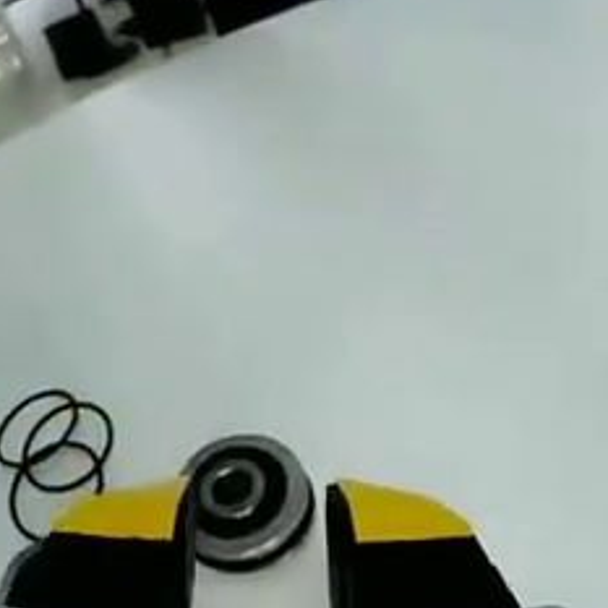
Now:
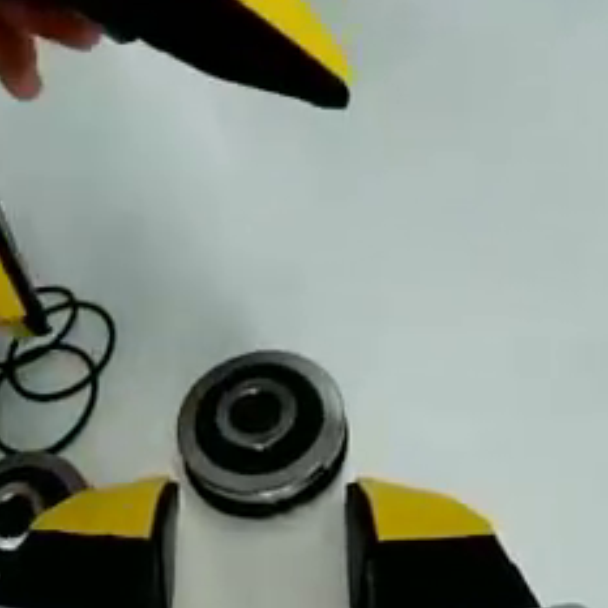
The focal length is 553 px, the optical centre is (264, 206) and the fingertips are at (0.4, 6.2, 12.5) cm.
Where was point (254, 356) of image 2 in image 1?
[229, 440]
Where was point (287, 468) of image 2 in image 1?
[264, 529]
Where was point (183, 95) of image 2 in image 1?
[149, 183]
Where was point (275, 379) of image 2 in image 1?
[247, 459]
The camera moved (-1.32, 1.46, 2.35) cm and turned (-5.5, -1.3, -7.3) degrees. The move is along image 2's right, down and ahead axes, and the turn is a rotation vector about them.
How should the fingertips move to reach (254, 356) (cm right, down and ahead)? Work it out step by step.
In image 1: (229, 440)
Lens distortion: too large to triangulate
Depth by eye ≈ 14.2 cm
Right of the camera ≈ -0.3 cm
Down from the camera ≈ 4.0 cm
From the fingertips = (right, down, depth) - fingertips = (-0.3, 4.0, 14.2) - (0.4, 6.2, 12.5) = (-0.7, -2.2, 1.7) cm
Is that point where the fingertips would close? no
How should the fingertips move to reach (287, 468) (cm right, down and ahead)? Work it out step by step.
In image 1: (264, 529)
Lens distortion: too large to triangulate
Depth by eye ≈ 11.9 cm
Right of the camera ≈ 0.5 cm
Down from the camera ≈ 6.1 cm
From the fingertips = (right, down, depth) - fingertips = (0.5, 6.1, 11.9) - (0.4, 6.2, 12.5) = (0.1, -0.1, -0.6) cm
Is that point where the fingertips would close? yes
